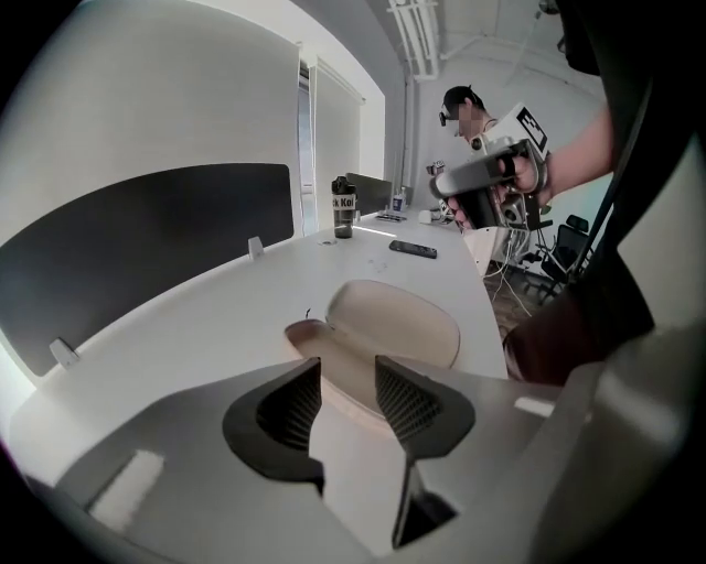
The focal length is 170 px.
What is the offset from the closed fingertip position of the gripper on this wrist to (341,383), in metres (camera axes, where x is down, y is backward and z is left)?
(0.046, -0.032, 0.018)

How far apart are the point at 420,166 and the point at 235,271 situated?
9.595 feet

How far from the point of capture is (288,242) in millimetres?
546

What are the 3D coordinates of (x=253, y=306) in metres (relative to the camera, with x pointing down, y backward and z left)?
(0.047, -0.257, 0.168)

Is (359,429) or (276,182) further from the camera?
(276,182)

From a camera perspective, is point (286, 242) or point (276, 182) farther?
point (286, 242)

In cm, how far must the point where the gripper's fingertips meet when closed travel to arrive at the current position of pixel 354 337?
8.1

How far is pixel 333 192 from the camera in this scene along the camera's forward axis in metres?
0.52

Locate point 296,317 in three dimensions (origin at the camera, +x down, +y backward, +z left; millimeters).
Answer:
(59, -242, 85)

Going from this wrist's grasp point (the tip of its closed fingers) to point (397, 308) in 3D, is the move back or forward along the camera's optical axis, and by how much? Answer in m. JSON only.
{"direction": "forward", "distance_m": 0.090}

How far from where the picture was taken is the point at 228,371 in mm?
153

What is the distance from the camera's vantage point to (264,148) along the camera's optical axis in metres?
0.50

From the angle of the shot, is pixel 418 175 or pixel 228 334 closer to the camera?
pixel 228 334

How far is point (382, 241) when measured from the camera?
1.908 ft

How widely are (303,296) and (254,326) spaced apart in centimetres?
9.8

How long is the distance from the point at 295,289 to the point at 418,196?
9.325ft

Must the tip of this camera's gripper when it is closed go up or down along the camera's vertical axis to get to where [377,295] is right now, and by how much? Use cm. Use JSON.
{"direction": "up", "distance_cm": 3.2}

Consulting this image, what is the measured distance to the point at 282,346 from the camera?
0.641 feet

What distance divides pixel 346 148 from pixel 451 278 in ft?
4.12

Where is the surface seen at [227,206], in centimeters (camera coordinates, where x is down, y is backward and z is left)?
(-17.1, -31.7, 28.9)

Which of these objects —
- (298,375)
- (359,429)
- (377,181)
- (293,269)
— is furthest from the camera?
(377,181)

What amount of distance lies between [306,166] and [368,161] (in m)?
0.78

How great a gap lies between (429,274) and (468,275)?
117mm

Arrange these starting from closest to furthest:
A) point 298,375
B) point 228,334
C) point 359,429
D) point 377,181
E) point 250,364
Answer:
point 298,375 < point 359,429 < point 250,364 < point 228,334 < point 377,181

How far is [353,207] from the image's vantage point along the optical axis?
1.818 ft

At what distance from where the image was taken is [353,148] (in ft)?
3.80

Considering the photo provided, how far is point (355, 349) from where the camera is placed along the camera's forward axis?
0.18 m
